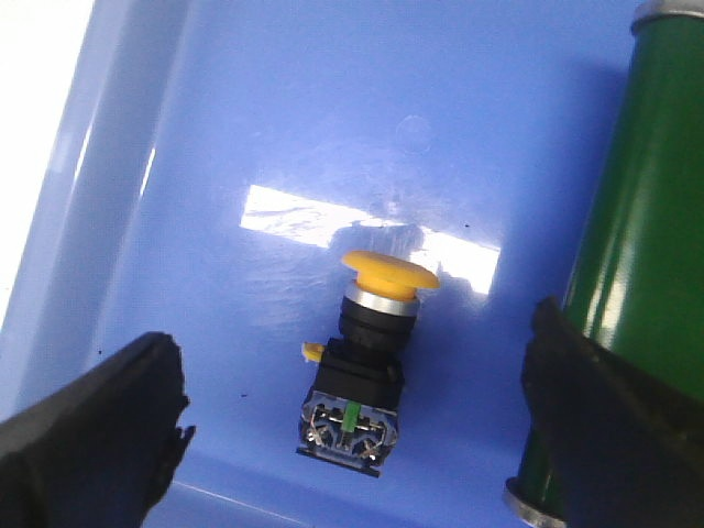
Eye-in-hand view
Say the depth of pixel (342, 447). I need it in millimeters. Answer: 203 millimeters
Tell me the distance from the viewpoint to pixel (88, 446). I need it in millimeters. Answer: 81 millimeters
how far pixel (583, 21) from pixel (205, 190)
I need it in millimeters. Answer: 175 millimeters
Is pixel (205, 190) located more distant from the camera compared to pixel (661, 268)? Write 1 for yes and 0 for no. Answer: 1
